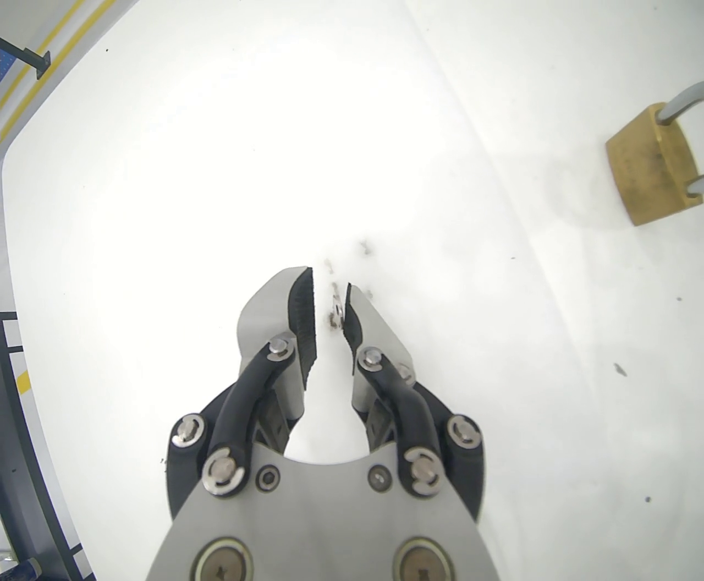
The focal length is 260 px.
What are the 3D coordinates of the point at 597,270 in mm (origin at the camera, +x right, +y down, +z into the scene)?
(130, -11, 121)

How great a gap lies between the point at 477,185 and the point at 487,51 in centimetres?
7.8

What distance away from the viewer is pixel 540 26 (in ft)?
0.419

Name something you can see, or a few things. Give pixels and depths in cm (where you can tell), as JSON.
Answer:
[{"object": "small silver key", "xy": [336, 307], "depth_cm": 15.6}, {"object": "brass padlock", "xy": [655, 166]}]

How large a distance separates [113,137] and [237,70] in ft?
0.426

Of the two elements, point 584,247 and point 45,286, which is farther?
point 45,286

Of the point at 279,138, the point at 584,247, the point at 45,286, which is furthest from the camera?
the point at 45,286

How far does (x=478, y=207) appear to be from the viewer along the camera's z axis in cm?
13.6

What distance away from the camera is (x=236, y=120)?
0.179m

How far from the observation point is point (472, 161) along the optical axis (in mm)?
137

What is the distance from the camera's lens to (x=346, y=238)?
0.156 metres

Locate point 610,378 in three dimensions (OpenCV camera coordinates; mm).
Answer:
(135, 41, 118)

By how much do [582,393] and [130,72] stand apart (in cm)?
39.7

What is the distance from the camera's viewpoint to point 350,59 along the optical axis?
15.8cm

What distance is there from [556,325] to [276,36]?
0.821 ft

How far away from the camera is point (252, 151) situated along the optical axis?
175 mm

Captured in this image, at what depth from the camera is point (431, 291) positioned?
0.466ft
